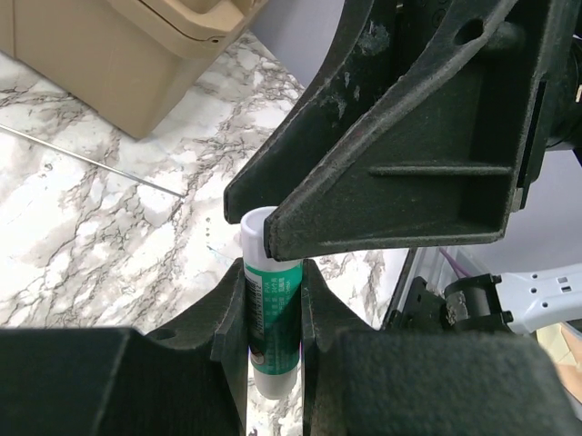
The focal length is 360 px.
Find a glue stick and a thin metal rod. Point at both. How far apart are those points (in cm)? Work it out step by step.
Glue stick: at (274, 363), depth: about 4.5 cm
Thin metal rod: at (9, 129), depth: about 34.0 cm
Difference across the image: about 29.3 cm
Depth difference = 34.0 - 4.5 = 29.5 cm
Total distance = sqrt(difference across the image^2 + depth difference^2) = sqrt(29.3^2 + 29.5^2) = 41.6 cm
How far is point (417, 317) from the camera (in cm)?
53.2
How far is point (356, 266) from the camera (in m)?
0.53
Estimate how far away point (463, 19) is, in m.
0.10
